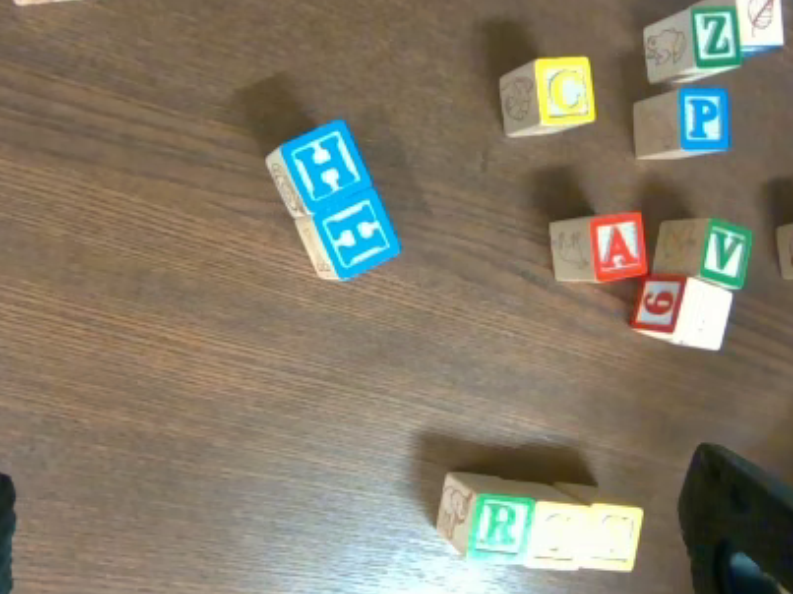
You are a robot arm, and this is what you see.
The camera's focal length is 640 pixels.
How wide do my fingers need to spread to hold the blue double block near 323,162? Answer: Around 1.1 inches
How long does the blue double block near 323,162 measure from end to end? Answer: Around 2.4 inches
